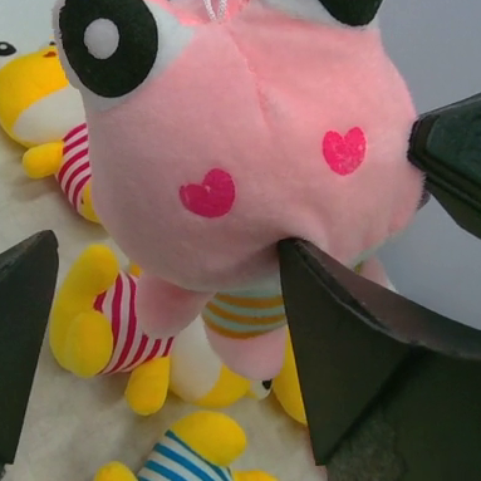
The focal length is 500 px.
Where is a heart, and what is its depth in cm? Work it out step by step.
Location: (207, 199)
Endpoints: (187, 209), (234, 183)
Size in the image = √((234 - 187)² + (209 - 183)²) = 54 px
True size ≈ 1.4 cm
Distance = focal length · true size / size in the image = 500 · 1.4 / 54 = 13.0 cm
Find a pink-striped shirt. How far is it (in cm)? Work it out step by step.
Location: (135, 348)
Endpoints: (98, 296), (141, 364)
Size in the image = √((141 - 98)² + (364 - 296)²) = 80 px
True size ≈ 5.7 cm
Distance = focal length · true size / size in the image = 500 · 5.7 / 80 = 35.6 cm
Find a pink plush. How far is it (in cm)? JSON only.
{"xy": [249, 128], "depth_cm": 12.4}
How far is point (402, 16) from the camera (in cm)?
70.2
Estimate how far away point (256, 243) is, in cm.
13.7
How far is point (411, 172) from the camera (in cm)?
15.1
